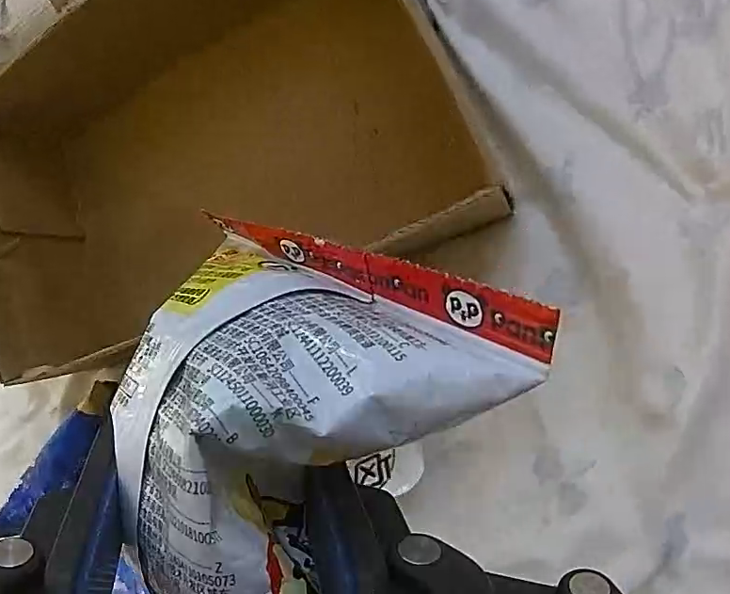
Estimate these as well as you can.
In terms of distance from the camera, does the spot at pixel 607,282 exceed the spot at pixel 1,335? Write 1 for yes and 0 for no. 0
Is the spot at pixel 671,57 in front of the spot at pixel 45,433, as seen from the camera? Write 1 for yes and 0 for no. 1
Say whether the spot at pixel 667,361 sits closer to the lens than the spot at pixel 279,175 does. Write 1 for yes and 0 for no. 1
What's the z-distance of the spot at pixel 90,198 from the camera? About 381 mm.
